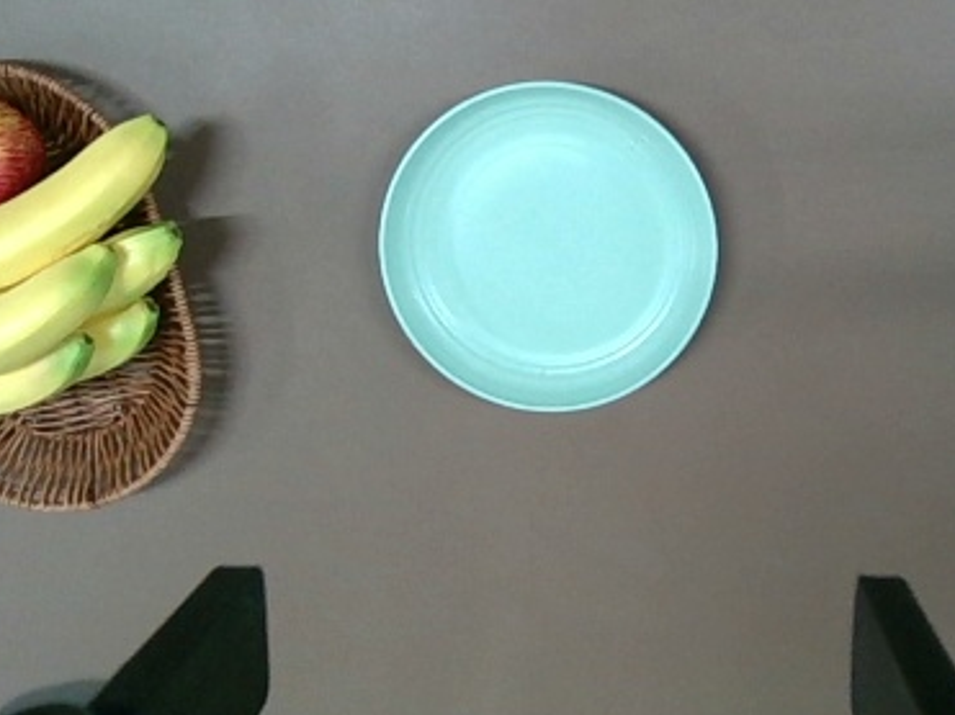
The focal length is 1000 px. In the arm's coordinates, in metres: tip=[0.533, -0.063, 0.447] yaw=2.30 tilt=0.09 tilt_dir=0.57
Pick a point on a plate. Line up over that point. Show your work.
Plate: at (547, 232)
Going straight down, the gripper lands at: (619, 231)
Gap right in the picture ≈ -0.043 m
Gap up in the picture ≈ 0.000 m
Picture right, in the arm's axes = (cos(yaw), sin(yaw)) = (cos(2.30), sin(2.30)) = (-0.666, 0.746)
Picture up, in the arm's axes = (-sin(yaw), cos(yaw)) = (-0.746, -0.666)
Move = gap right · picture right + gap up · picture up = -0.043 · (-0.666, 0.746) + 0.000 · (-0.746, -0.666) = (0.029, -0.032) m
Target = tip + move = (0.533, -0.063) + (0.029, -0.032) = (0.562, -0.095) m
Length of the move = √(0.029² + (-0.032)²) = 0.043 m
Lined up before moving (within 0.02 m)? 0.043 ≥ 0.02, so no
